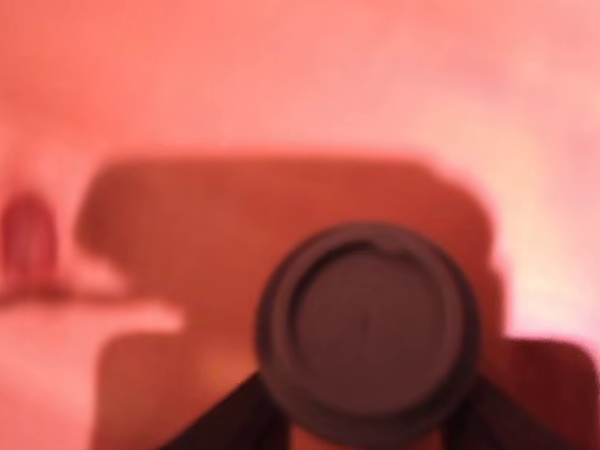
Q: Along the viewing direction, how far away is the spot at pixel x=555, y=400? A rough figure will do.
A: About 0.14 metres.
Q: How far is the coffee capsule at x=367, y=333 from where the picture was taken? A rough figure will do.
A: About 0.10 metres.
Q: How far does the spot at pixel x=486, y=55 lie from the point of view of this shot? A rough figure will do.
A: About 0.16 metres.
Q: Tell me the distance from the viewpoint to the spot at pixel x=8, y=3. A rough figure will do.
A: About 0.18 metres.
